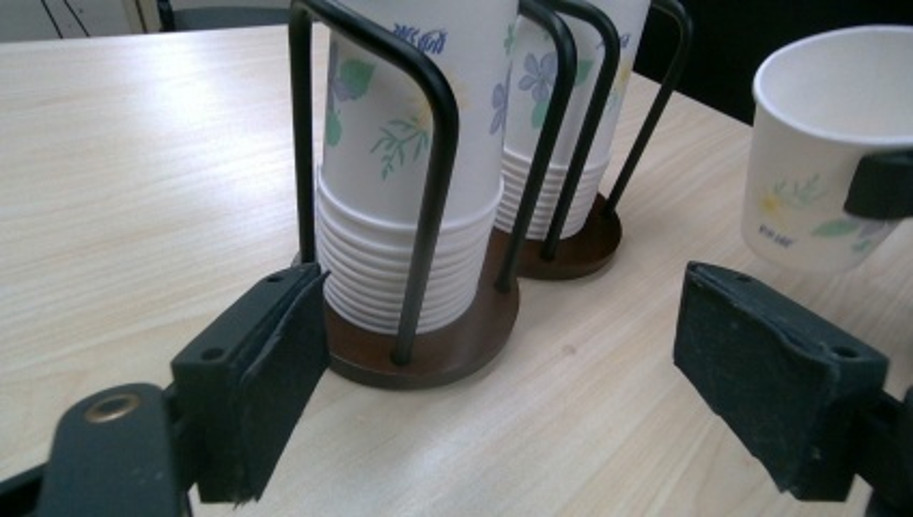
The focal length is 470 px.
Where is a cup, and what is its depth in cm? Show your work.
Position in the image: (832, 89)
Edges: (819, 269), (840, 31)
Apparent size = √((840 − 819)² + (269 − 31)²) = 239 px
Real size ≈ 9.6 cm
Distance from the camera = focal length × real size ÷ apparent size = 470 × 9.6 ÷ 239 = 18.9 cm
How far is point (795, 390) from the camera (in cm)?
6.6
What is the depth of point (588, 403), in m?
0.20
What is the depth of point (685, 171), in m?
0.37
